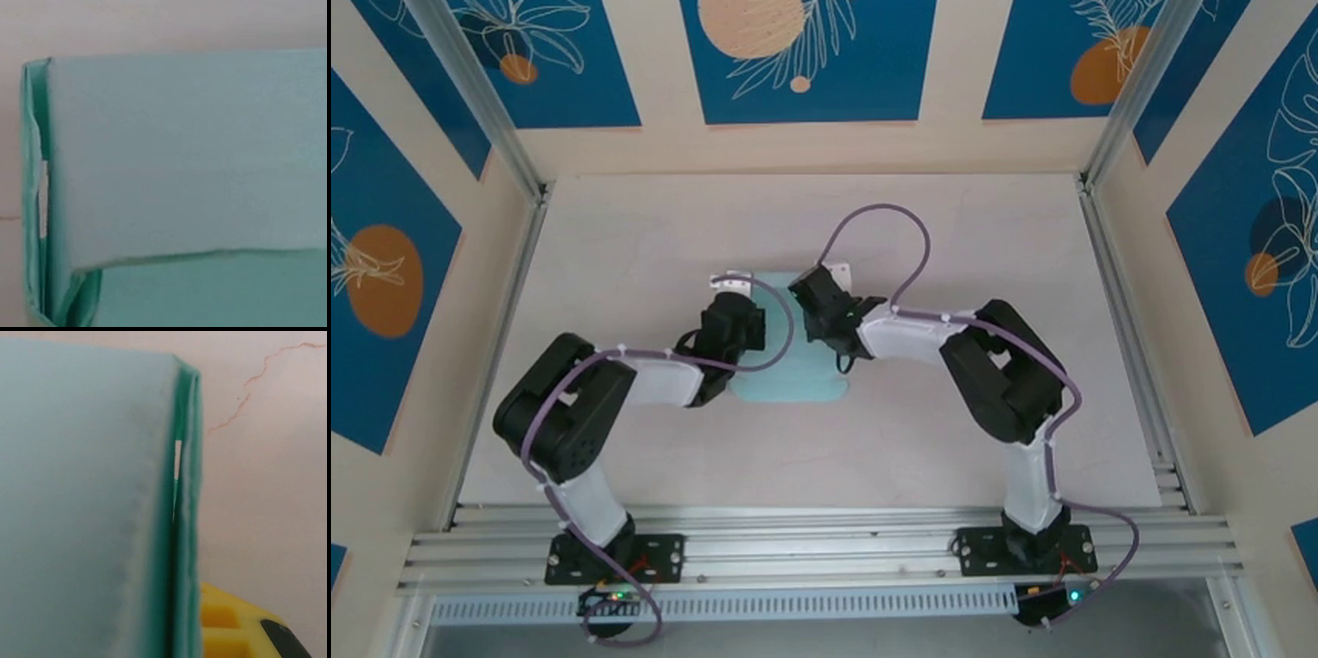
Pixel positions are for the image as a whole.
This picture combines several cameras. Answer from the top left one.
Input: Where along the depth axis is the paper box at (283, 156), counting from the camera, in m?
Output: The camera is 0.084 meters from the paper box at (283, 156).
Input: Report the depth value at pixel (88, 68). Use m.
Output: I'd estimate 0.094 meters.
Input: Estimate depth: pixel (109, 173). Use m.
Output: That's 0.077 meters.
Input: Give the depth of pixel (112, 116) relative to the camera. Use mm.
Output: 86 millimeters.
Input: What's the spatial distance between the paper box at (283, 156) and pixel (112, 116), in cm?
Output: I get 2.4 centimeters.
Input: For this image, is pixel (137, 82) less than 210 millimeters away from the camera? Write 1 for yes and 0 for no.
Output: 1
